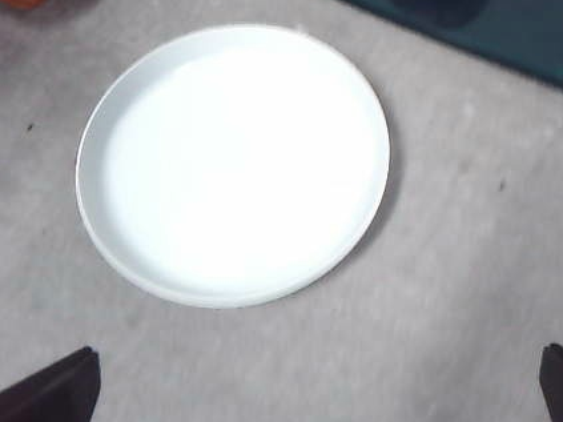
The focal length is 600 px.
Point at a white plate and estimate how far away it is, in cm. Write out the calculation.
Location: (232, 164)
Opposite edges: (75, 166), (389, 166)
Apparent size = 389 - 75 = 314 px
True size ≈ 18.6 cm
Depth = focal length * true size / apparent size = 600 * 18.6 / 314 = 35.5 cm
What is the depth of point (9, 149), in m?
0.386
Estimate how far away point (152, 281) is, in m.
0.329
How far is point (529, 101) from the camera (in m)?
0.375
